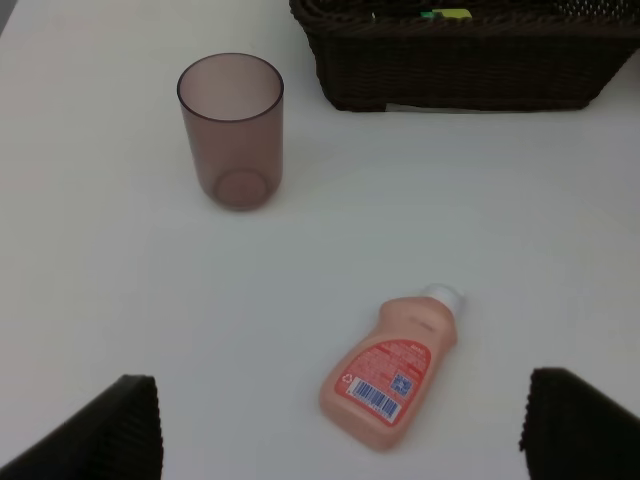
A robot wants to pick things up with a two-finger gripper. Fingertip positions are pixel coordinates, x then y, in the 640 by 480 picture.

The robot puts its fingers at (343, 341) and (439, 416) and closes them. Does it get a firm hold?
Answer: Yes

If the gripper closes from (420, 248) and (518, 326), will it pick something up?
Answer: No

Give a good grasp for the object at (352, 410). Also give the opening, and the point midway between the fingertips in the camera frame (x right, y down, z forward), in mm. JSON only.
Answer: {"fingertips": [[352, 331], [449, 391]], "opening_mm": 72, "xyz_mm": [48, 75, 392]}

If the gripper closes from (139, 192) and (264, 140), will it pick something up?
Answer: No

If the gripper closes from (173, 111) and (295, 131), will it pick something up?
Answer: Yes

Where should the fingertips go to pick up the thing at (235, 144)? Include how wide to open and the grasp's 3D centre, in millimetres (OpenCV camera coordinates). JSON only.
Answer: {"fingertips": [[168, 122], [299, 114]], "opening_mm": 90, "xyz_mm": [-62, -87, 421]}

